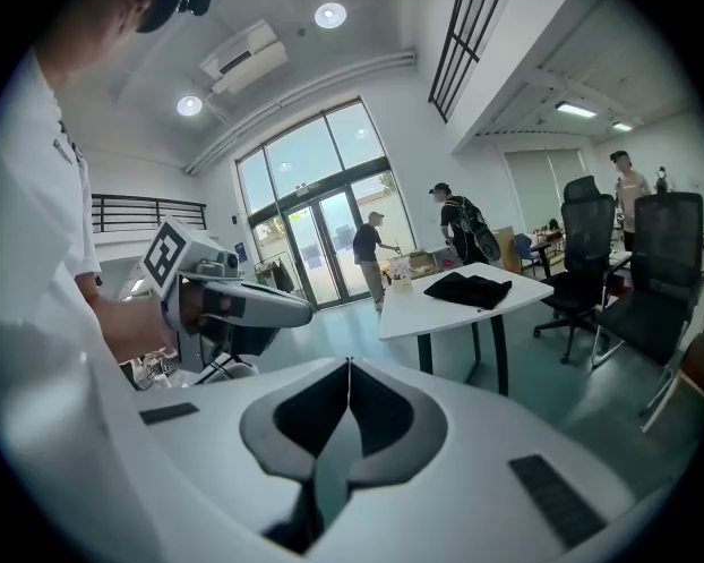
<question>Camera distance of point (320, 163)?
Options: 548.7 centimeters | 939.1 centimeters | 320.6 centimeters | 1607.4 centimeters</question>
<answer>320.6 centimeters</answer>
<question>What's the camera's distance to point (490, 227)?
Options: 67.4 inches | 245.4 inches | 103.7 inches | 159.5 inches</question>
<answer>103.7 inches</answer>
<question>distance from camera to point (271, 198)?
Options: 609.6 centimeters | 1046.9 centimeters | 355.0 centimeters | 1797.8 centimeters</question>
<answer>355.0 centimeters</answer>
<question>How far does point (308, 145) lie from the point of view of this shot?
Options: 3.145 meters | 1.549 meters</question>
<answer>3.145 meters</answer>
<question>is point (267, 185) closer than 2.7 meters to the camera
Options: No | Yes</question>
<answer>No</answer>
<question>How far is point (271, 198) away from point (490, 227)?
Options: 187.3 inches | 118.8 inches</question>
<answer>187.3 inches</answer>
